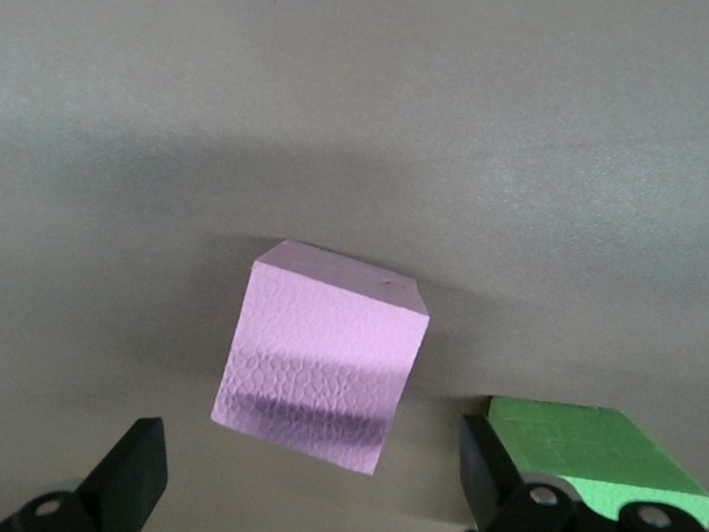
- Measure the sideways offset of the green block at (594,448) from the jaws. Report lengths in inches. Leave out the unit. Use signs: + is right.
= 4.2
- Measure the gap from the fingertips to the pink block at (331,327). Report lengths in inches. Leave out the unit.
= 1.2
- After going 2 in forward, am I still short of the green block at (594,448)?
= No
